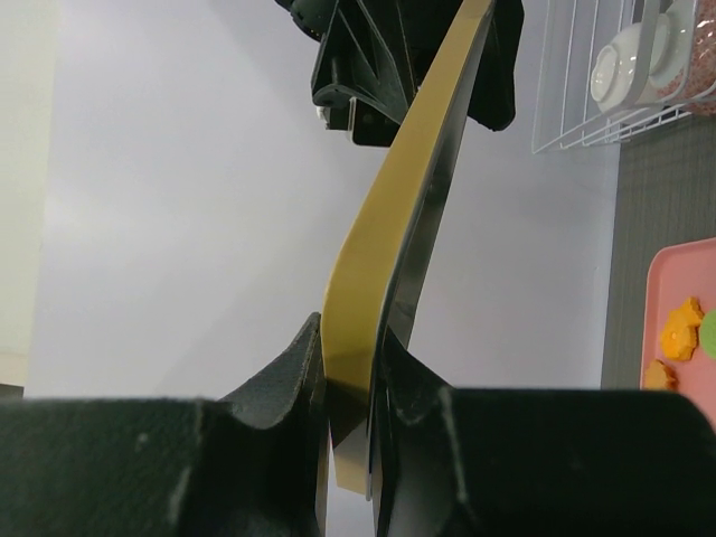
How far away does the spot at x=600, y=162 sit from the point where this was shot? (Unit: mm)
approximately 632 millimetres
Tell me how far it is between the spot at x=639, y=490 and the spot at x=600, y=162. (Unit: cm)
approximately 70.8 centimetres
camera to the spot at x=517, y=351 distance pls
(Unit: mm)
approximately 641 millimetres
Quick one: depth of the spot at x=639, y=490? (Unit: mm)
approximately 30 millimetres
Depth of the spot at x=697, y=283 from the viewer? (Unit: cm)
approximately 40.6 centimetres
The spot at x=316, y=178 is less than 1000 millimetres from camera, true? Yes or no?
yes
